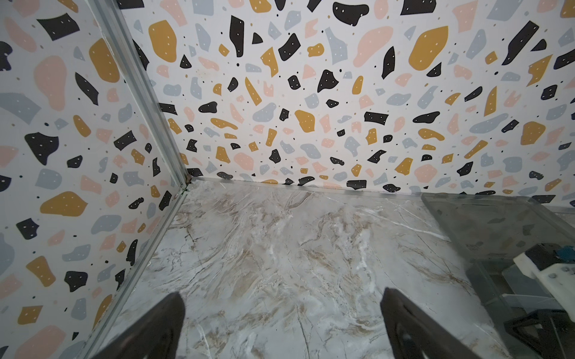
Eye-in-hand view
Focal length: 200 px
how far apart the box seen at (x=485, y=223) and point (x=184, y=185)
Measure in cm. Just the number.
82.8
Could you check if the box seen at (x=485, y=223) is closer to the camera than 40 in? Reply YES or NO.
YES.
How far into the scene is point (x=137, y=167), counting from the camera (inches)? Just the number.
18.7
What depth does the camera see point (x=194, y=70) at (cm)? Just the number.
42.3
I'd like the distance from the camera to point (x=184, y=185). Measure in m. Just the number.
0.625
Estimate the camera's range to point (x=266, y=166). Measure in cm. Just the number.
58.3
